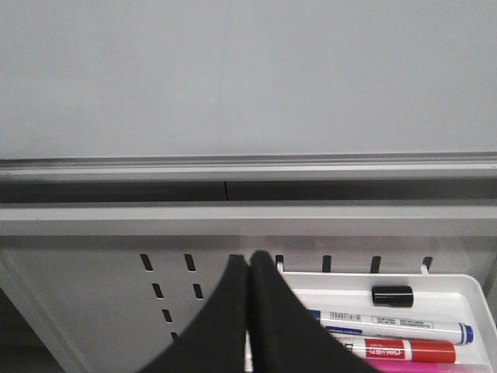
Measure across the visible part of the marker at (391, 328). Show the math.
Actual span ≈ 1.5 cm
Endpoints: (391, 337), (392, 317)
Apparent span = √((392 − 391)² + (337 − 317)²) = 20 px
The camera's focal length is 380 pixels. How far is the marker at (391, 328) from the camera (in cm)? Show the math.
Distance = focal length × actual span ÷ apparent span = 380 × 1.5 ÷ 20 = 28.5 cm
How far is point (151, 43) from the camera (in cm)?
21.3
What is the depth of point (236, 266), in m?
0.101
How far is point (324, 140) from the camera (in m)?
0.251
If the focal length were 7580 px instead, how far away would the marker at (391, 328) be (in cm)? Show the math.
Distance = focal length × actual span ÷ apparent span = 7580 × 1.5 ÷ 20 = 568.5 cm
